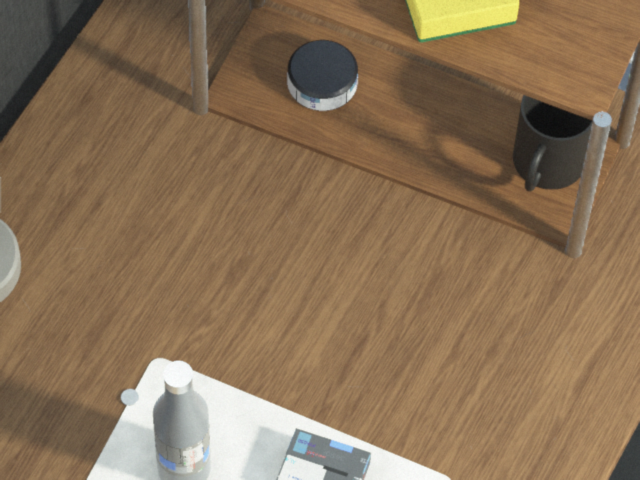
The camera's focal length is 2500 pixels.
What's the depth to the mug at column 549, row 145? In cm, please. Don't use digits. Two hundred eighty-eight centimetres.
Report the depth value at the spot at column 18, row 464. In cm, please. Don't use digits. Two hundred seventy-eight centimetres.
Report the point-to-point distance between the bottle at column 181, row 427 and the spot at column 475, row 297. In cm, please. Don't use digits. Forty-four centimetres.
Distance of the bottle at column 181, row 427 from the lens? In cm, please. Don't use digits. Two hundred sixty-four centimetres.
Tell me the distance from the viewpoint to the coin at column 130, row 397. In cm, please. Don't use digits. Two hundred eighty-two centimetres.
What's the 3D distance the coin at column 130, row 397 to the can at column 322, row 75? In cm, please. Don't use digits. Forty-seven centimetres.
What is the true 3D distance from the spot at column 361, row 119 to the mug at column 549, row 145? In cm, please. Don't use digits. Twenty-five centimetres.
